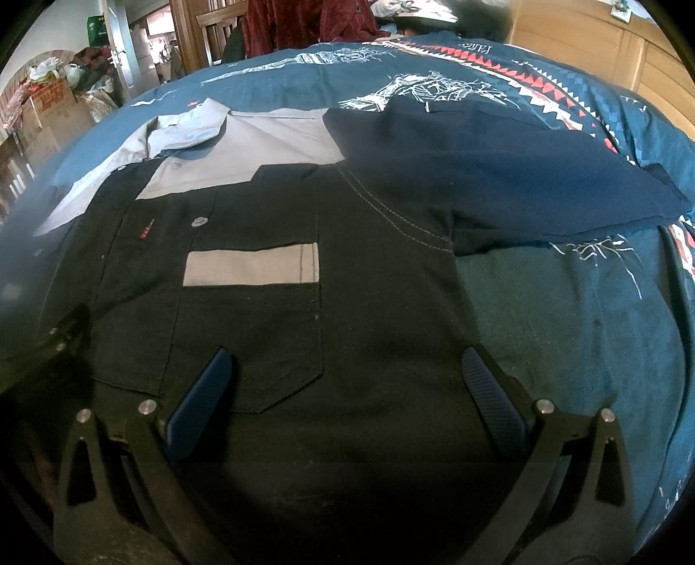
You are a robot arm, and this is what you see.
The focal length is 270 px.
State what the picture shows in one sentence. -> A gripper is positioned over a dark shirt laid out on a bed in a cluttered room.
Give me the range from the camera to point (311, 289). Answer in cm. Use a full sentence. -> Looking through the camera, point (311, 289) is about 12.3 centimetres away.
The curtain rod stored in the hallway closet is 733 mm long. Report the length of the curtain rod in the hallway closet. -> The curtain rod is 733 mm long.
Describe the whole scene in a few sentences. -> A dark button-up shirt with a pale grey upper section and a chest pocket is spread out on a bed with a patterned blue cover. Two dark gripper fingers with blue pads reach in from the bottom of the view. A wooden headboard, a cardboard box and assorted household items are visible in the background.
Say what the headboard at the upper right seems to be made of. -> It seems to be made of wood.
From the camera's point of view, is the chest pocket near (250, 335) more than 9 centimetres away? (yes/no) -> Yes
